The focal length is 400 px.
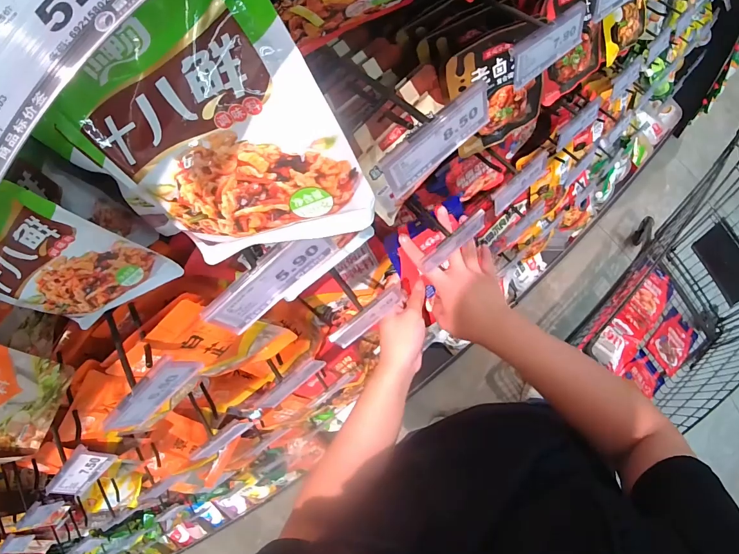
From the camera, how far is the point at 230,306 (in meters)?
0.252

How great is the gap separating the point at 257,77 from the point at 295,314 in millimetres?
489

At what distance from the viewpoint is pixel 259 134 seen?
0.607 feet

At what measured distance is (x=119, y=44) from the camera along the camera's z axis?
0.130 meters

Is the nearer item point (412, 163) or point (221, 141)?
point (221, 141)

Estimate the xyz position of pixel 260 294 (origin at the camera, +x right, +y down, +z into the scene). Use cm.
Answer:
(-7.4, 1.2, 26.2)

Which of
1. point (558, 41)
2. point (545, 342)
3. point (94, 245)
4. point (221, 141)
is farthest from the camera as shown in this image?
point (545, 342)

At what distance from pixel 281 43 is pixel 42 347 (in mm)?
377

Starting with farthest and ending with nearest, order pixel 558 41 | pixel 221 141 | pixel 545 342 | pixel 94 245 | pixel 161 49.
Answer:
1. pixel 545 342
2. pixel 558 41
3. pixel 94 245
4. pixel 221 141
5. pixel 161 49

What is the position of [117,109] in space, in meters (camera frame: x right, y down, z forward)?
(-0.128, -0.088, 0.160)

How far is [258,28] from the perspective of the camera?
144 millimetres

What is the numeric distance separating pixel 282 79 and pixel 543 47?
216 mm

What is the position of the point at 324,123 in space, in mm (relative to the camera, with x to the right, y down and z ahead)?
(-21, -75, 182)

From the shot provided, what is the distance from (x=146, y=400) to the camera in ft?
0.886

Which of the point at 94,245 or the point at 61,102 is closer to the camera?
the point at 61,102

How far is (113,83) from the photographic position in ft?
0.485

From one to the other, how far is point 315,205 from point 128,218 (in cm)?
18.3

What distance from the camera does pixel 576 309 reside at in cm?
137.5

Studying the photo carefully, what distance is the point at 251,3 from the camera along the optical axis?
5.29 inches

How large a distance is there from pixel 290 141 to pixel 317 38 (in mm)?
164

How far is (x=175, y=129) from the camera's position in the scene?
0.178m

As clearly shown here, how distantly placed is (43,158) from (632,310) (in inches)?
47.58

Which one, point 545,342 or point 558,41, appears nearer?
point 558,41
